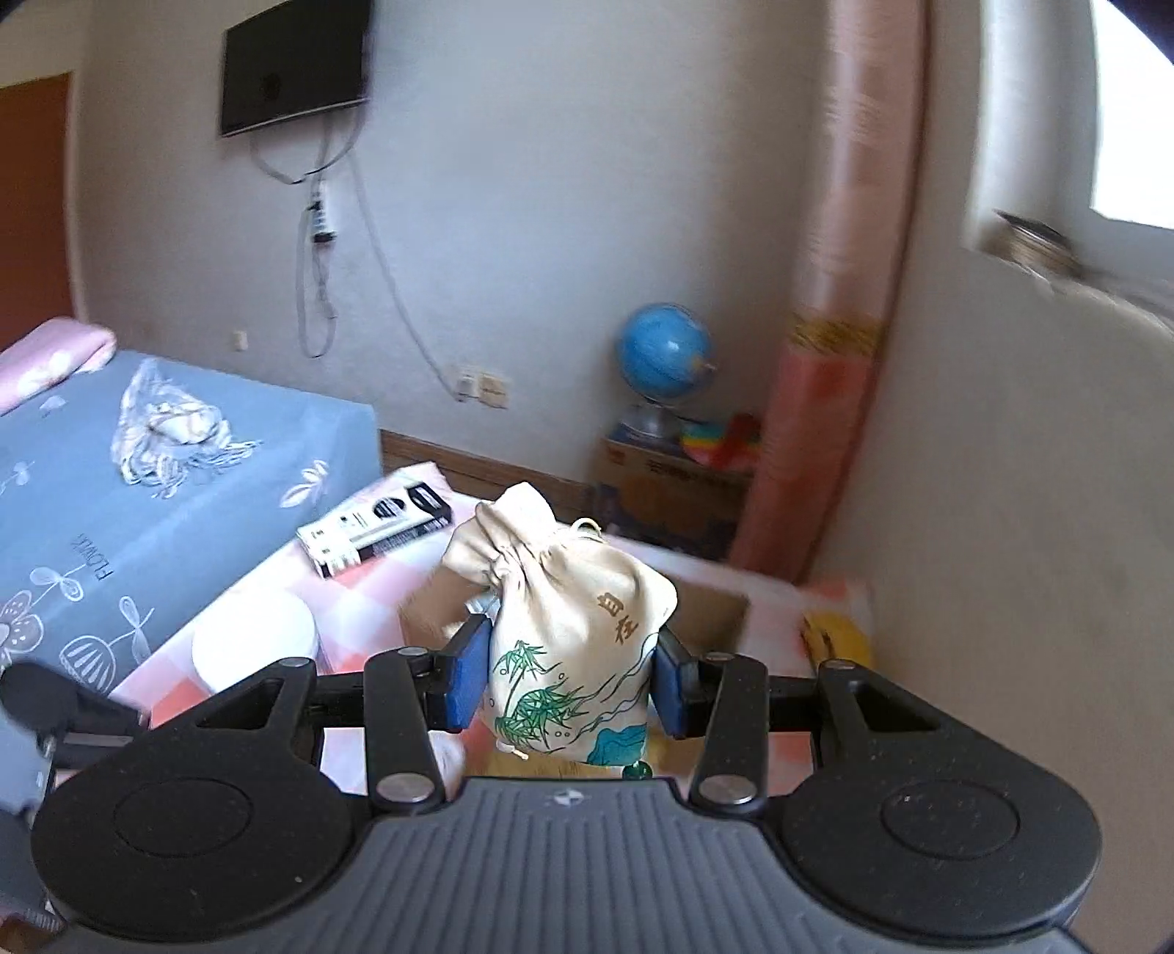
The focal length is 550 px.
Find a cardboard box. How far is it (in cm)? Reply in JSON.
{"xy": [654, 494], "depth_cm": 115.9}
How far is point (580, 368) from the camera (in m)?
1.357
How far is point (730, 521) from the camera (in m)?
1.104
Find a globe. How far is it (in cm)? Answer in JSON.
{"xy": [662, 349], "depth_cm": 104.6}
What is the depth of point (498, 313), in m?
1.366
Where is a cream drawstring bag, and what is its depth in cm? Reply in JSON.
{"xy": [585, 610], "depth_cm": 13.1}
